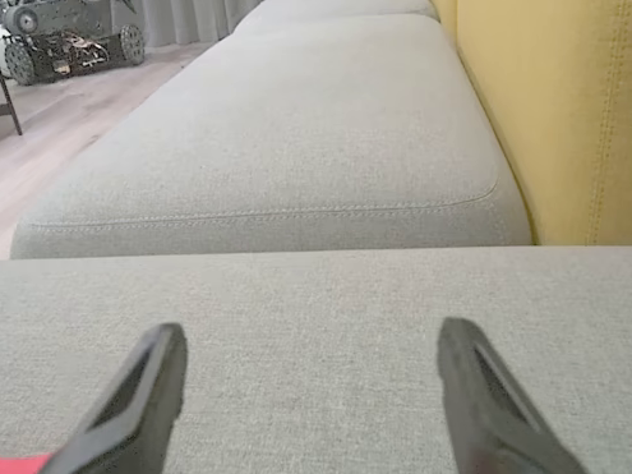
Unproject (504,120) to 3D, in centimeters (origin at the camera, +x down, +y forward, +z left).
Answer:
(-14.2, 79.4, -23.2)

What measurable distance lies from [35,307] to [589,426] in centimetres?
33.7

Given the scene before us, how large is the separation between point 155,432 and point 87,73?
3.501m

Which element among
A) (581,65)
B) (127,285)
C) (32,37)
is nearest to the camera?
(127,285)

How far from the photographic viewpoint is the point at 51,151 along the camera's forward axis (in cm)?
209.8

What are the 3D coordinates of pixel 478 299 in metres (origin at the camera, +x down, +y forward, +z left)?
(0.036, 0.363, -0.093)

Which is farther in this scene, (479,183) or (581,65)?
(479,183)

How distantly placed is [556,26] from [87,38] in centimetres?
312.7

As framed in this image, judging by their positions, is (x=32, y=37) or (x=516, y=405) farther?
(x=32, y=37)

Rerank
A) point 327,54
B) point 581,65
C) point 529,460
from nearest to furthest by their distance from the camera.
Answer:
point 529,460 → point 581,65 → point 327,54

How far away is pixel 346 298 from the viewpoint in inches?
14.96

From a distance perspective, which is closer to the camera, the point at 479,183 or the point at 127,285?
the point at 127,285

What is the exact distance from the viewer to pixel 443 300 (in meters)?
0.366

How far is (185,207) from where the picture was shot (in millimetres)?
646

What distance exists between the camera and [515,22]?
0.759 m

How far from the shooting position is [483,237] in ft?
2.022

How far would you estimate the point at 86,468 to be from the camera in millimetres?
74

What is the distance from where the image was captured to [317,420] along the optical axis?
0.278 m

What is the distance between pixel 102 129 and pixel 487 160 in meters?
1.869

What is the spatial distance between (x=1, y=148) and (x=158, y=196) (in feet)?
5.918

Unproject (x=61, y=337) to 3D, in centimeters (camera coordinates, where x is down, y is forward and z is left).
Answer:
(6.0, 36.6, 15.1)

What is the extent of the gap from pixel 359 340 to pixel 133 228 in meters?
0.382

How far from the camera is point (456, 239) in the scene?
61.1 cm
